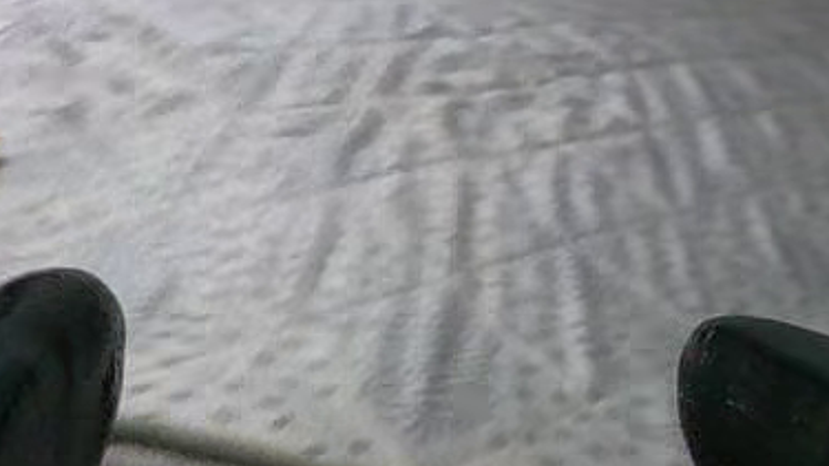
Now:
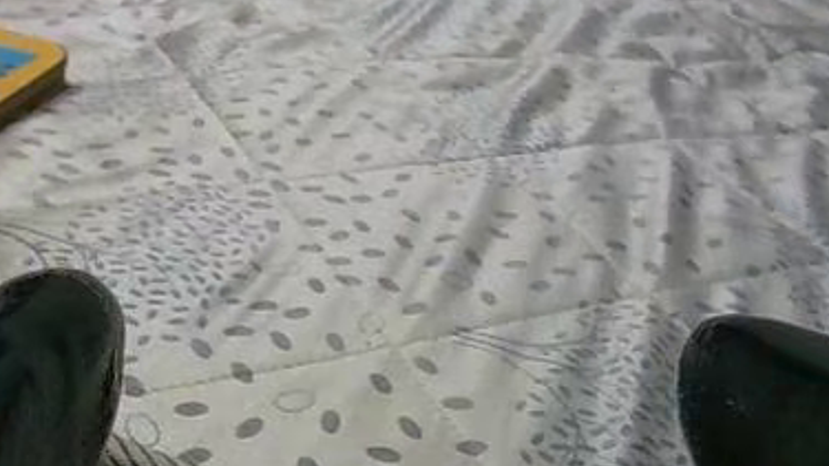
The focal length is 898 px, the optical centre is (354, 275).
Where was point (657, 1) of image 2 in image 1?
[449, 41]
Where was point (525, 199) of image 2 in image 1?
[352, 220]
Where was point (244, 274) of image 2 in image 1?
[156, 296]
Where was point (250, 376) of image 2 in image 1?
[176, 363]
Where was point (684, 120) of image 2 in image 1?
[469, 144]
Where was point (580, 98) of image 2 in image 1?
[391, 133]
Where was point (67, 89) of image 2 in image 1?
out of view
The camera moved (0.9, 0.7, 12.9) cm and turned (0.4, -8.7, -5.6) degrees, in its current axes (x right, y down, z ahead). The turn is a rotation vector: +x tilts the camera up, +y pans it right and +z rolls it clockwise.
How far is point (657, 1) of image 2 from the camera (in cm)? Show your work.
Same point in image 1: (449, 41)
Lens distortion: small
Corrected for the turn = (449, 41) rotated by (-0.4, 8.7, 5.6) degrees = (613, 58)
Disparity in y = 58 - 1 = 57 px
Pixels from centre = 58 - 275 = -217 px
Depth = (focal length * move down - pixels from centre * move ahead) / disparity = (898 * 0.7 - (-217) * 12.9) / 57 = (628.6 - (-2799.3)) / 57 = 3427.9 / 57 = 60.1 cm
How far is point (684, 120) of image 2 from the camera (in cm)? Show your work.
Same point in image 1: (469, 144)
Lens distortion: small
Corrected for the turn = (469, 144) rotated by (-0.4, 8.7, 5.6) degrees = (624, 165)
Disparity in x = 624 - 684 = -60 px
Pixels from centre = 624 - 354 = 270 px
Depth = (focal length * move right - pixels from centre * move ahead) / disparity = (898 * 0.9 - 270 * 12.9) / (-60) = (808.2 - 3483) / (-60) = -2674.8 / (-60) = 44.6 cm
